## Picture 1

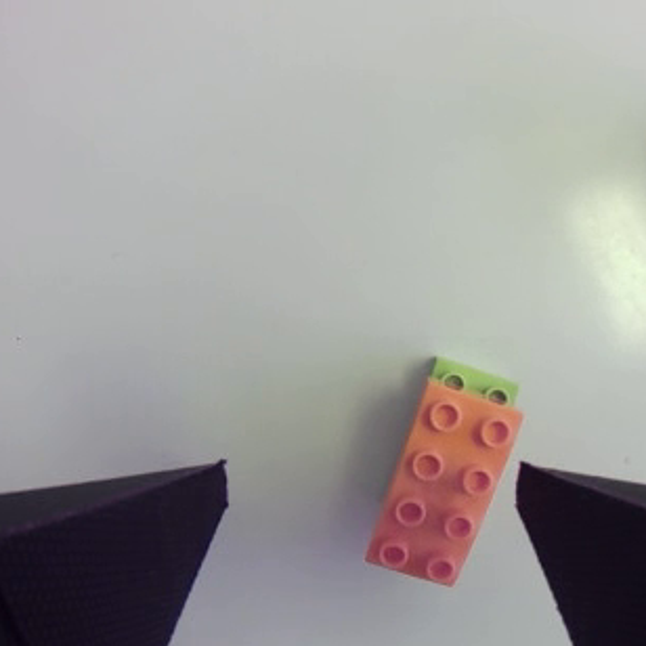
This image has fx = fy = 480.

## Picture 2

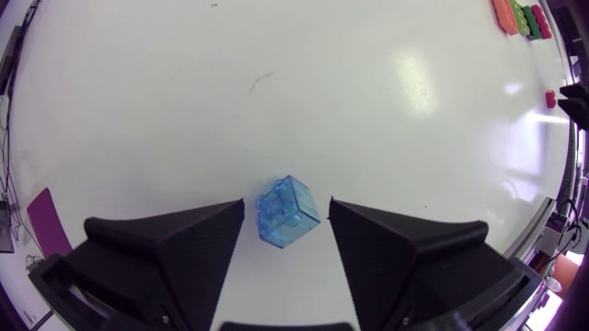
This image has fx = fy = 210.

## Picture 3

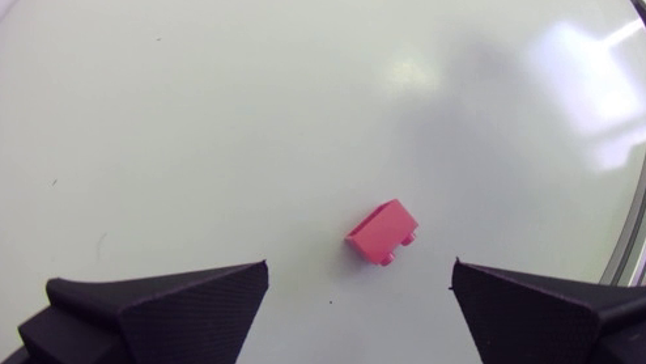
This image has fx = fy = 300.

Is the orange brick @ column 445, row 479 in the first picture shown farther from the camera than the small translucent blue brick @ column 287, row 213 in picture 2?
Yes.

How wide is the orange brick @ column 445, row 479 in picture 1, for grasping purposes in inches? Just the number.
1.2

